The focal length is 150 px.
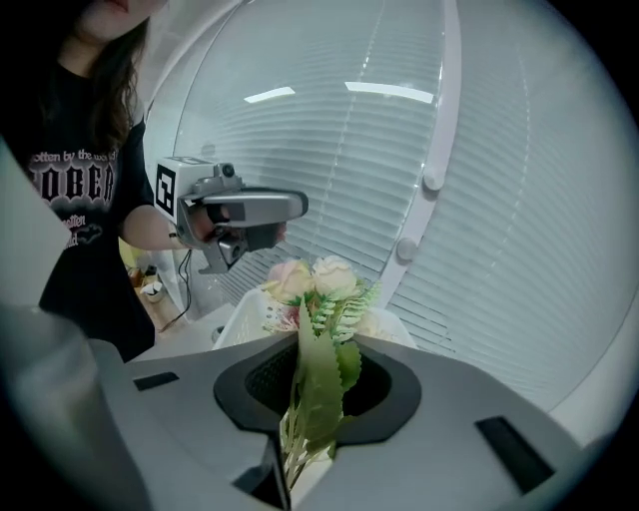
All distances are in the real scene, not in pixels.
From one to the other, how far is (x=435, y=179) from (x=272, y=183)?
31.9 centimetres

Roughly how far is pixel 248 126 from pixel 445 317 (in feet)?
2.089

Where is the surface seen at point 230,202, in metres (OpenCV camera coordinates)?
(-0.089, -0.053, 0.132)

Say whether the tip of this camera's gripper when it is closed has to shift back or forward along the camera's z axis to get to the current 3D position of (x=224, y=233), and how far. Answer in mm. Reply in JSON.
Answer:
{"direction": "forward", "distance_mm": 71}

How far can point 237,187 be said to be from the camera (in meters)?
0.182

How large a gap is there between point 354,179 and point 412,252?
15.8 centimetres

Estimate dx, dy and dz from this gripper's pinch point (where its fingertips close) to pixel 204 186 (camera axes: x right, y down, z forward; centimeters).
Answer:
(-12.2, -13.0, 2.8)

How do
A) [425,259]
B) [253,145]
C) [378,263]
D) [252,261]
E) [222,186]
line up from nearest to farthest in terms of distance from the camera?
[222,186] < [425,259] < [378,263] < [253,145] < [252,261]

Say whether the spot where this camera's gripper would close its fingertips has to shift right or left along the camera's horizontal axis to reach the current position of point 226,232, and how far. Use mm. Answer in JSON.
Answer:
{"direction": "left", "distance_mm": 117}

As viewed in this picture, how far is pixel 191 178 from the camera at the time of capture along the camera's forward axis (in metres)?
0.126

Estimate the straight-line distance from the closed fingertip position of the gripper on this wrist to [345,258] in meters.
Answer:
0.201

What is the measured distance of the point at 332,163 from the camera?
0.253m

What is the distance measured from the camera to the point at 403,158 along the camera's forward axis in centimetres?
20.0

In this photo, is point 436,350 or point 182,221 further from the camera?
point 436,350

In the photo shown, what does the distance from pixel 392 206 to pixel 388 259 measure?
0.296ft

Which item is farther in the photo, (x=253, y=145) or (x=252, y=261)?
(x=252, y=261)

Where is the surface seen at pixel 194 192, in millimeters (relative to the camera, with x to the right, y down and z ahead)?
(-140, -71, 132)

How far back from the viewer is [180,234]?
0.450 feet

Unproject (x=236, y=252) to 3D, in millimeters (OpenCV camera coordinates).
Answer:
(-114, -5, 191)

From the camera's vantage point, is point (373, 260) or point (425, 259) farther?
point (373, 260)

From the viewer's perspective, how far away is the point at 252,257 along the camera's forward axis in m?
0.412

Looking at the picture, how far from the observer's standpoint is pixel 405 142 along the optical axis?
19.1cm

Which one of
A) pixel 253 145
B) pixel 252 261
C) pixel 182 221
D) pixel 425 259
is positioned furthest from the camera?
pixel 252 261

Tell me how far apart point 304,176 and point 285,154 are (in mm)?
74

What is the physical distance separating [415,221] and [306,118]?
291mm

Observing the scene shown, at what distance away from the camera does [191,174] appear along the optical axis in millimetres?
124

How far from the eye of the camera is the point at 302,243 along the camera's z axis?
0.328 m
